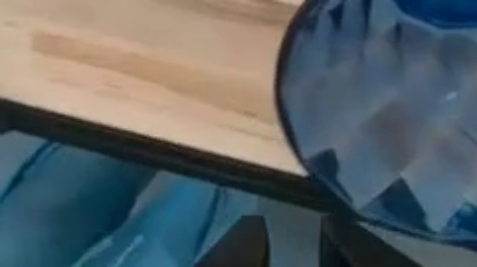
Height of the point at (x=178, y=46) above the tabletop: 0 cm
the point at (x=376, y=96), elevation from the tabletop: 7 cm
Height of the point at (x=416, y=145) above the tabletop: 9 cm
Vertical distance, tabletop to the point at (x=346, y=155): 10 cm
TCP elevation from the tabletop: 17 cm
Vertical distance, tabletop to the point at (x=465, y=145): 8 cm
